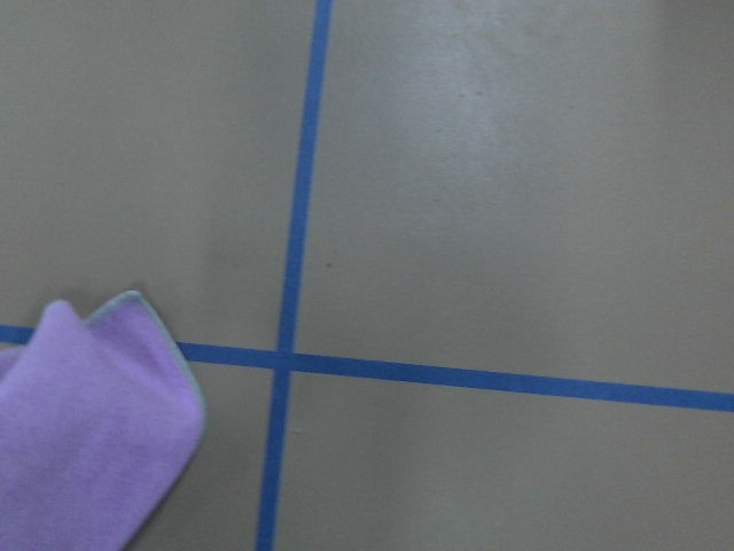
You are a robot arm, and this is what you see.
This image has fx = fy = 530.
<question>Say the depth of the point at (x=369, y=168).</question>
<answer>roughly 31.4 centimetres</answer>
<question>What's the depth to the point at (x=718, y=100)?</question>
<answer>roughly 31.4 centimetres</answer>
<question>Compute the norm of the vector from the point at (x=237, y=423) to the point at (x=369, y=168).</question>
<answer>roughly 16.4 centimetres</answer>
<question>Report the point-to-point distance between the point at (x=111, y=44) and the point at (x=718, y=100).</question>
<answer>roughly 37.0 centimetres</answer>
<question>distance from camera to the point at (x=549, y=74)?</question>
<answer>roughly 31.9 centimetres</answer>
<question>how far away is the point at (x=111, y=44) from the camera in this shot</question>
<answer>roughly 32.9 centimetres</answer>
